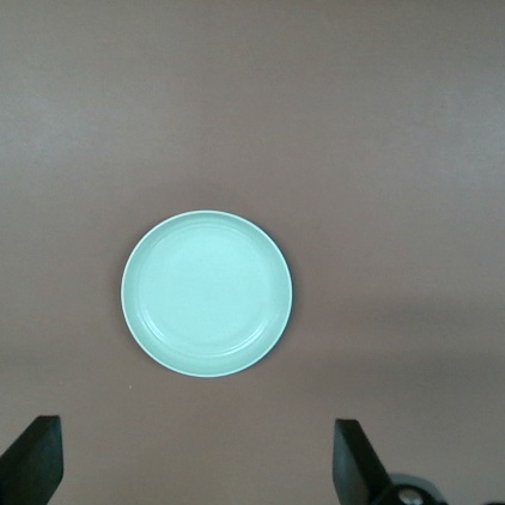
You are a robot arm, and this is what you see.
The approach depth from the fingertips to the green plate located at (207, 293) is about 396 mm.
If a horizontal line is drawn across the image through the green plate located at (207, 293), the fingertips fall below it.
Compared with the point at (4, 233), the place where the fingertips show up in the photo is lower.
